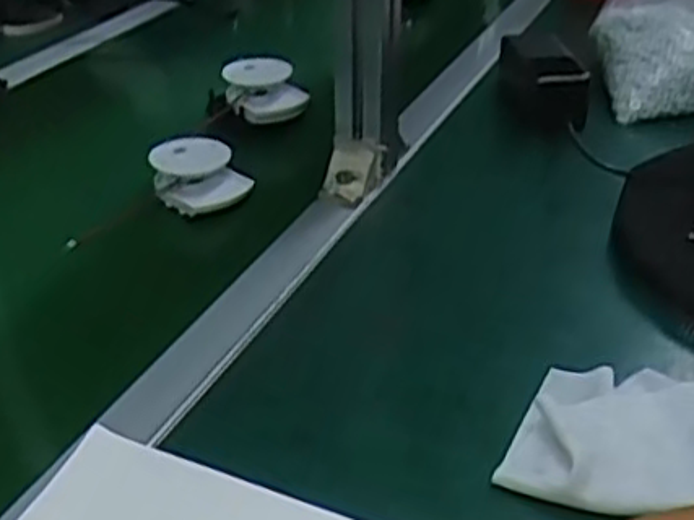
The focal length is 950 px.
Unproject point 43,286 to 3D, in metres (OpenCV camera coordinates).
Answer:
(-0.330, 0.029, 1.024)

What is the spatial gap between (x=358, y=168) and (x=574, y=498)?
359 mm

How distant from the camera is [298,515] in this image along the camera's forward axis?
0.47 m

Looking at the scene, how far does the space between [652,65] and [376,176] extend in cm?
32.9

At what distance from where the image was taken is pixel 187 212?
737 mm

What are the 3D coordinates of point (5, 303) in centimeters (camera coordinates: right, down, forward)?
(-37.8, 4.8, 104.3)

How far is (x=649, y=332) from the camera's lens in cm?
61.7

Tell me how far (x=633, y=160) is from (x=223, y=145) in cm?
33.5

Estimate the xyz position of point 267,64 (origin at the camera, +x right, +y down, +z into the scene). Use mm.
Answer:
(-77, -188, 915)

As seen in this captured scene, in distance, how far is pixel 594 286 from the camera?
2.131 feet

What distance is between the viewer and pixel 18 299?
3.419 feet

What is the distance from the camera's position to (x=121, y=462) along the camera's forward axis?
497 millimetres

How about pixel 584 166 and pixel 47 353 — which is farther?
pixel 47 353

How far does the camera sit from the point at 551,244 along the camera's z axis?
70.2 cm

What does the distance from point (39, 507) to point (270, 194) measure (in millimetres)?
340

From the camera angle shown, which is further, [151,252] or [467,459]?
[151,252]

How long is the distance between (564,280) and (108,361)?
0.53 meters

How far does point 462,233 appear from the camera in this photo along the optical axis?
0.71 metres

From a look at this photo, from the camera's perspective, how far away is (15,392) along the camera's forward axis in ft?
3.50

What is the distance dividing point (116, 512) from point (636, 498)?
0.27 meters

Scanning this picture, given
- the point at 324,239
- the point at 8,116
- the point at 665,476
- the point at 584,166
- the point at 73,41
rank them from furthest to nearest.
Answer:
the point at 73,41, the point at 8,116, the point at 584,166, the point at 324,239, the point at 665,476

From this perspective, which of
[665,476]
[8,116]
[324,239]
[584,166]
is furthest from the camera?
[8,116]

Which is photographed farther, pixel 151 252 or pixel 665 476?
pixel 151 252
